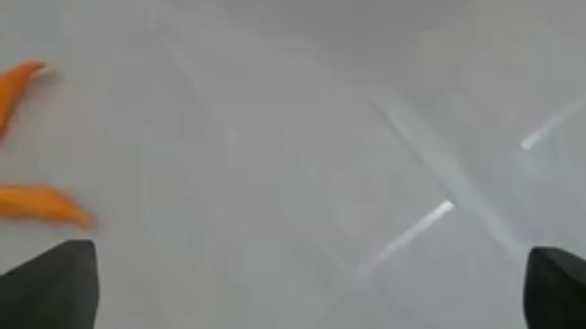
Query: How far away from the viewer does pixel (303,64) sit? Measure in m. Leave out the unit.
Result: 0.310
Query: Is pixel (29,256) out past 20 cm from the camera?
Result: Yes.
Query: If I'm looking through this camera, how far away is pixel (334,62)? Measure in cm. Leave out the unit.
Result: 30.8
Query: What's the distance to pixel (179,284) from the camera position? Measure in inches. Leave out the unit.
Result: 11.6
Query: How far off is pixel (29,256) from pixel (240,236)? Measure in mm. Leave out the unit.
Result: 99
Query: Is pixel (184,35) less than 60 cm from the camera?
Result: Yes.
